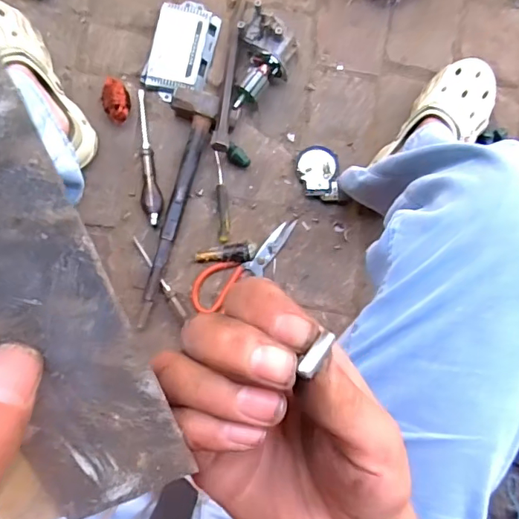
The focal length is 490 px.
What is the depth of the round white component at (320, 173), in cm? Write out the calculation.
Edges: (322, 146), (322, 201)
True size ≈ 8.5 cm
Size in the image = 201 − 146 = 55 px
Depth = focal length × true size ÷ size in the image = 490 × 8.5 ÷ 55 = 75.7 cm
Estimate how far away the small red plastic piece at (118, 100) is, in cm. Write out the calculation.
Edges: (110, 76), (122, 123)
True size ≈ 7.3 cm
Size in the image = √((122 − 110)² + (123 − 76)²) = 49 px
Depth = focal length × true size ÷ size in the image = 490 × 7.3 ÷ 49 = 73.0 cm
